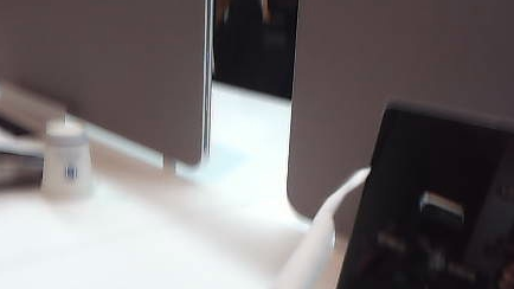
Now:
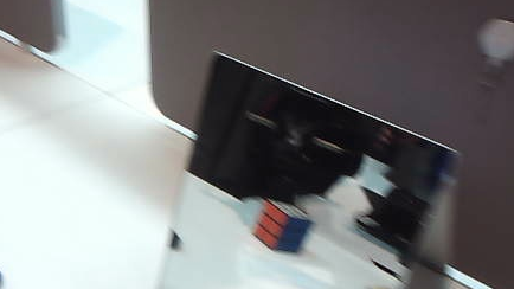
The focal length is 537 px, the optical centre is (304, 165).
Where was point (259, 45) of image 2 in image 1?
hidden
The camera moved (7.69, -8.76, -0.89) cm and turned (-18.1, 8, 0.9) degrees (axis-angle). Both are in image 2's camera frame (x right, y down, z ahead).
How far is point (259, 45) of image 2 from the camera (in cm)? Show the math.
Same point in image 1: hidden, so can't triangulate
Estimated depth ~ 56.2 cm
